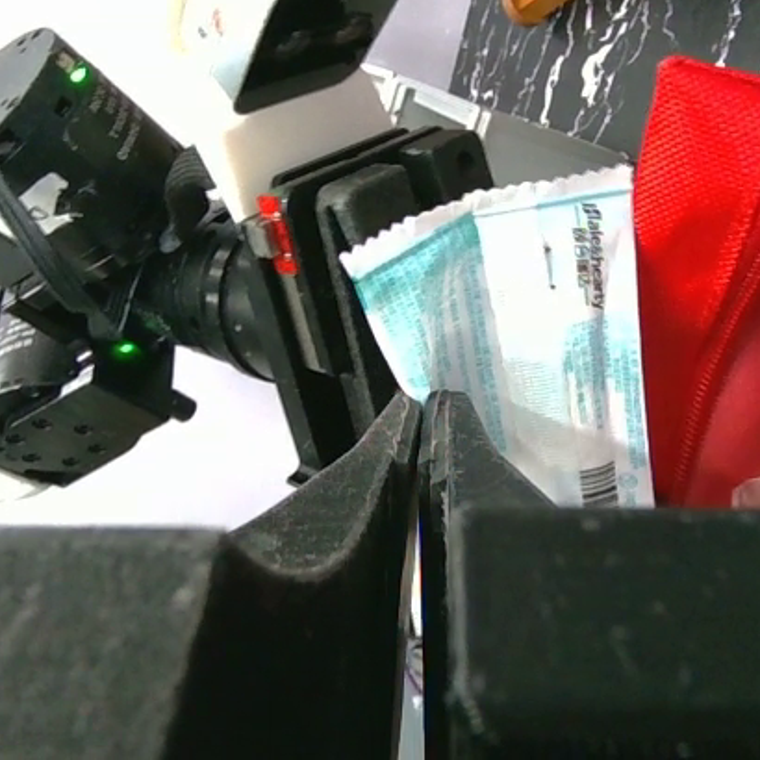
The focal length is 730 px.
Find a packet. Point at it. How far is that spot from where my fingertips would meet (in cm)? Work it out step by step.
Where the fingertips would meet: pixel (424, 404), depth ~ 14.9 cm
Packet: pixel (497, 295), depth ~ 13.4 cm
Ahead = object depth - fingertip depth = 13.4 - 14.9 = -1.5 cm
Right of the fingertips ~ 1.4 cm
Down from the fingertips ~ -2.2 cm
Distance = sqrt(ahead**2 + right**2 + down**2) = sqrt((-1.5)**2 + 1.4**2 + (-2.2)**2) = 3.0 cm
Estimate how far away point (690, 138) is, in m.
0.150
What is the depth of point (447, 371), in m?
0.136
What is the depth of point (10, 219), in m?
0.199
